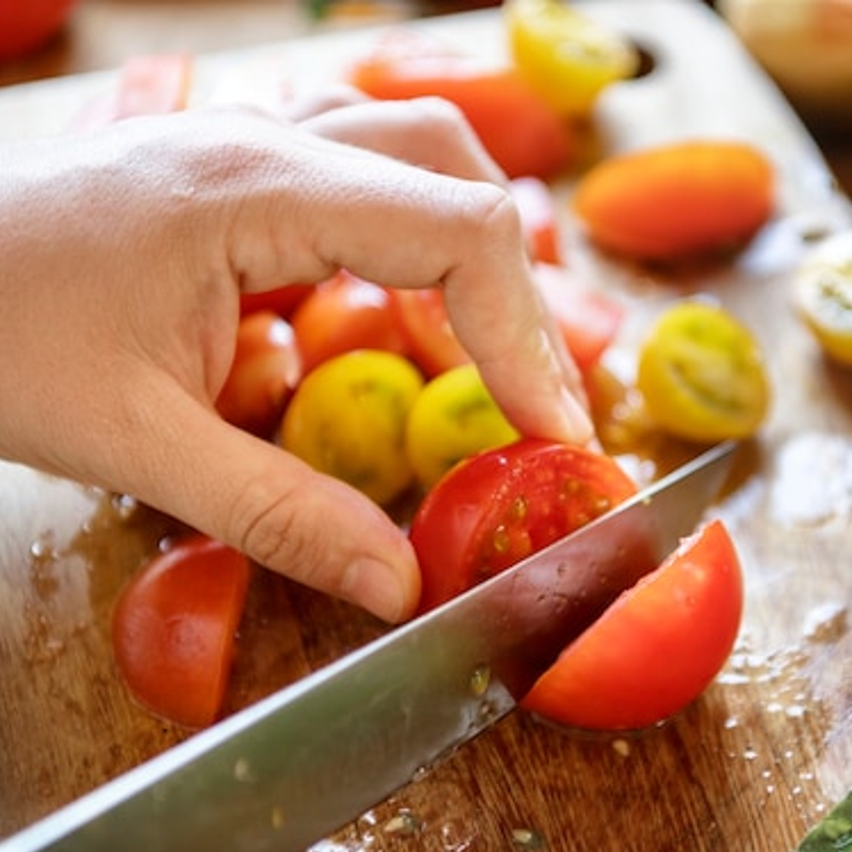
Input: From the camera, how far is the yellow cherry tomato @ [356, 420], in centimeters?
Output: 44.2 cm
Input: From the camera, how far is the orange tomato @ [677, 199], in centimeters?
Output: 51.1 cm
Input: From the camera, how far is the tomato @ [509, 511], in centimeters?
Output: 41.8 cm
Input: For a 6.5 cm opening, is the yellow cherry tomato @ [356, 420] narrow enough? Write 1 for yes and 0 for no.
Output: 1
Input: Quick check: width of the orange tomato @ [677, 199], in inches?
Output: 1.0 in
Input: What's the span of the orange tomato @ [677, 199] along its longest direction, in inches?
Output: 1.8 in
